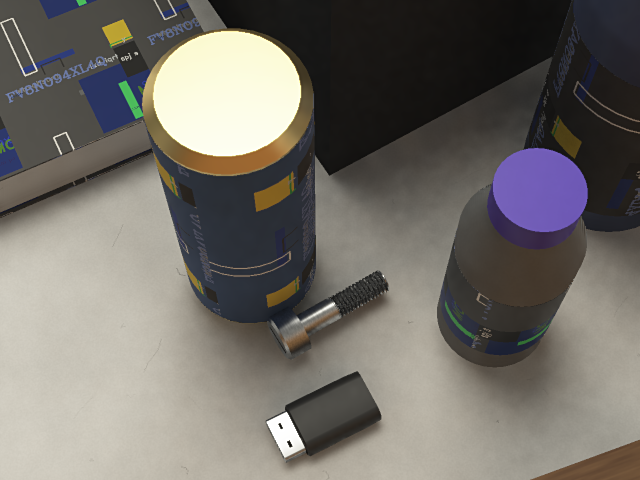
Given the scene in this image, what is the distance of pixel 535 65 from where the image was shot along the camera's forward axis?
0.499 m

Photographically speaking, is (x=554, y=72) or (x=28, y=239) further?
(x=28, y=239)

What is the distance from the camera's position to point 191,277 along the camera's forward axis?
427 mm

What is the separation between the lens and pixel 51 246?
46.1 cm

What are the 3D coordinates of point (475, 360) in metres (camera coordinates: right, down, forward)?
(0.062, 0.048, 0.435)

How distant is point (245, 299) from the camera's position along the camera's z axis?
418 mm

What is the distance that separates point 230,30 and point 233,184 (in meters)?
0.051

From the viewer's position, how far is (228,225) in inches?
14.14

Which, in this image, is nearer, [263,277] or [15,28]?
[263,277]

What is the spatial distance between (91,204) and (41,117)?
0.042 metres

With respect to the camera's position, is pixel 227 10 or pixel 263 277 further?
pixel 227 10

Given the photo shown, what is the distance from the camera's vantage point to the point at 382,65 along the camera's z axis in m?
0.420

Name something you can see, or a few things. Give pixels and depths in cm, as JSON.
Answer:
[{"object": "bolt", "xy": [322, 314], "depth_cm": 43.2}, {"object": "plug", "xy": [324, 417], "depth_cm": 41.8}]

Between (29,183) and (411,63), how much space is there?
0.166 metres

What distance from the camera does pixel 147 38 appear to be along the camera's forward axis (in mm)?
472

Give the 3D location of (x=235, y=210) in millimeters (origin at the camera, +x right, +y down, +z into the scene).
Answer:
(-27, -9, 349)

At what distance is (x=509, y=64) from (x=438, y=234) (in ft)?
0.277

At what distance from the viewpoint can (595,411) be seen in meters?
0.430
